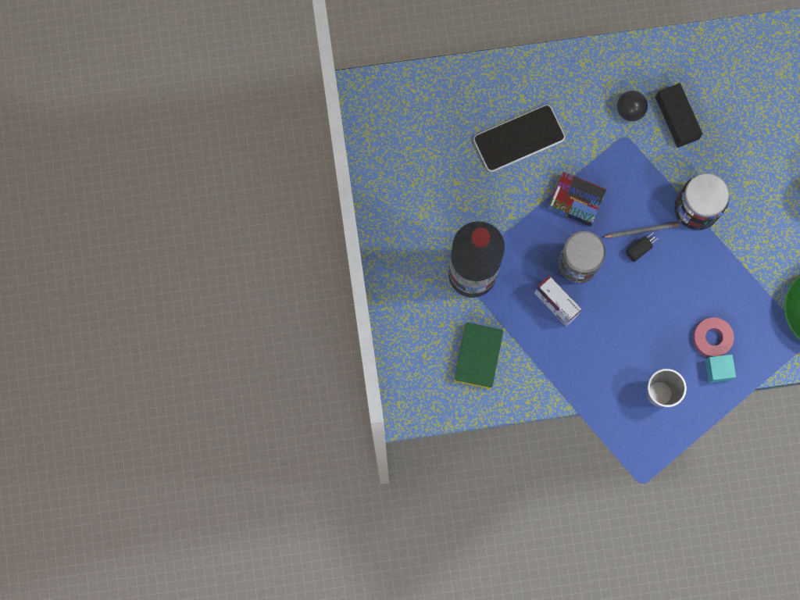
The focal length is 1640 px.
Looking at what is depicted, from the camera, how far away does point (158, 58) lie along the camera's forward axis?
400.8cm

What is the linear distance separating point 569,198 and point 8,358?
1.558 metres

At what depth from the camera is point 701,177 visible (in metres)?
2.907

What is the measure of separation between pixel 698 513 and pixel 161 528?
4.087 feet

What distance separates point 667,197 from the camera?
3.010 meters

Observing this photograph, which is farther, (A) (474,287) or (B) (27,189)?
(B) (27,189)

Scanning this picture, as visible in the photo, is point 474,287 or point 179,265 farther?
point 179,265

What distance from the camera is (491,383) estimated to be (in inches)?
115.11

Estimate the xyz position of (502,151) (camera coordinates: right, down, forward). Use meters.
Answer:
(0.189, -0.272, 3.018)

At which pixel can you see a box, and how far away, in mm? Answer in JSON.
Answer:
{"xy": [678, 115], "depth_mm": 2998}

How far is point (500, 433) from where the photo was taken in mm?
3844

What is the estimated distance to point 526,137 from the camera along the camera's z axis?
3.023 meters

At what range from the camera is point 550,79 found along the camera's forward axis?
3052 millimetres

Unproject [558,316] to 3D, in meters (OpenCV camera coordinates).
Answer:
(0.286, 0.030, 2.953)

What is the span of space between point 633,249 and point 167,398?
1.359 metres

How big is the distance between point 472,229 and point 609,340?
0.399 m

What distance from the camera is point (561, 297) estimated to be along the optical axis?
2903 mm

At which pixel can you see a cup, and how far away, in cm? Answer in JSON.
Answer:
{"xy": [666, 388], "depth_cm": 294.2}
